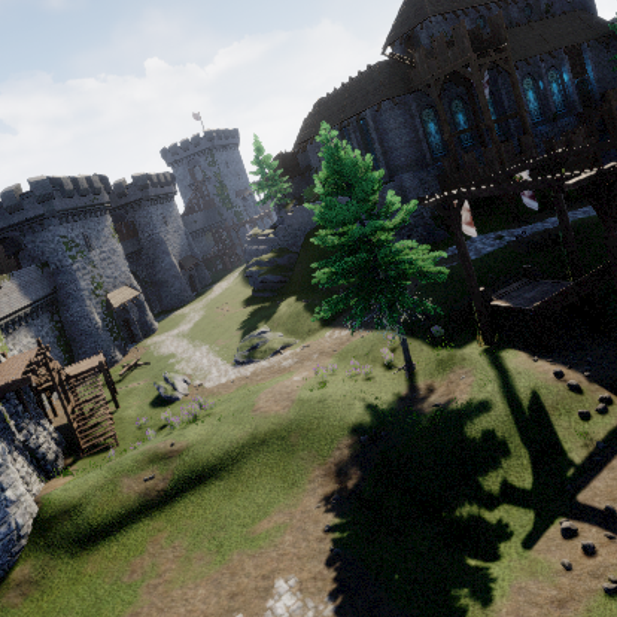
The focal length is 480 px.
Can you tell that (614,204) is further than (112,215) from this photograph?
No

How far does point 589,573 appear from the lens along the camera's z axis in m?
10.9

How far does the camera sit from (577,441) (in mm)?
14526

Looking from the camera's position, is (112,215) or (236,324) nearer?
(236,324)

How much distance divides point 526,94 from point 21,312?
43971 mm

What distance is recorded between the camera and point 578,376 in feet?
55.6

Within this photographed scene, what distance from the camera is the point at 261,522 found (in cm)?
1657

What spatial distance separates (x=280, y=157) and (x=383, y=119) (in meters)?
24.5

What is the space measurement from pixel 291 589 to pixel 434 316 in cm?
1521

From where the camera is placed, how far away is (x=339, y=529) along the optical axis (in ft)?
49.1

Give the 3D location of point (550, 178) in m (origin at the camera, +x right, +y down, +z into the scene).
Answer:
(7.40, -4.11, 14.89)

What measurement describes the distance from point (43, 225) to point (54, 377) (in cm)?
1999

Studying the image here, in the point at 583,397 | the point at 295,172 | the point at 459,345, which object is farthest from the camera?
the point at 295,172

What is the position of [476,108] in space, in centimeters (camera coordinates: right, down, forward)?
(1219, -1482, 3424)

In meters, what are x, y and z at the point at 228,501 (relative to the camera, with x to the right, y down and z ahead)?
(-2.97, 6.80, 18.19)

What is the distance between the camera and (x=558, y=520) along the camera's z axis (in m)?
12.5

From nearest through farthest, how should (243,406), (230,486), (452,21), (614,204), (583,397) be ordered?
(614,204) < (583,397) < (230,486) < (243,406) < (452,21)

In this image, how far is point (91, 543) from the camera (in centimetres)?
1755

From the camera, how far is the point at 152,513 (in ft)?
60.3

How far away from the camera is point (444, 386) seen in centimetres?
1965

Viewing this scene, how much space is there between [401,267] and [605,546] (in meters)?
10.1

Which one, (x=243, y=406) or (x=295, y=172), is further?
(x=295, y=172)

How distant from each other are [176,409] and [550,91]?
132 ft
